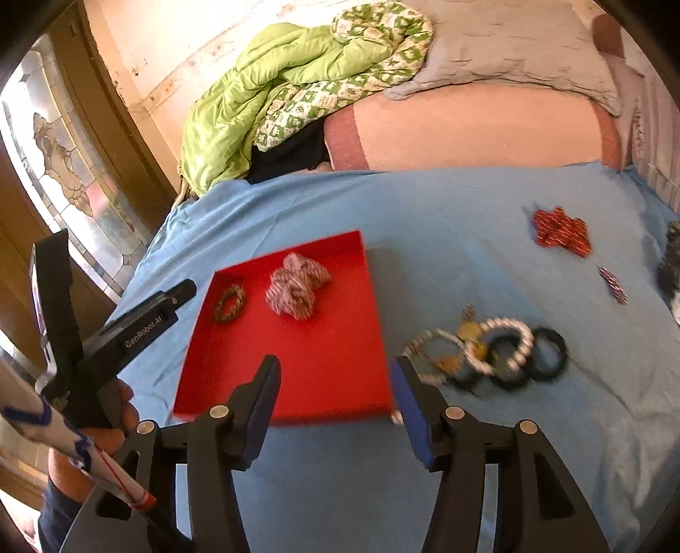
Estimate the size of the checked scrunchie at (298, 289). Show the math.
Physical span: about 8.1 cm
Edge pixels: (281, 315), (310, 259)
Apparent span = sqrt((310 - 281)^2 + (315 - 259)^2) = 63 px
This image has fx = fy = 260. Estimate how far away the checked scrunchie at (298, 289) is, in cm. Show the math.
Depth = focal length * physical span / apparent span = 260 * 8.1 / 63 = 33.4 cm
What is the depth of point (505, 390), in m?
0.186
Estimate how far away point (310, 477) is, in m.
0.189
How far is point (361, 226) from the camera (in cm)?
41.5
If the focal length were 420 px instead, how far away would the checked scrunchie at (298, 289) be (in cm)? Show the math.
Depth = focal length * physical span / apparent span = 420 * 8.1 / 63 = 54.0 cm
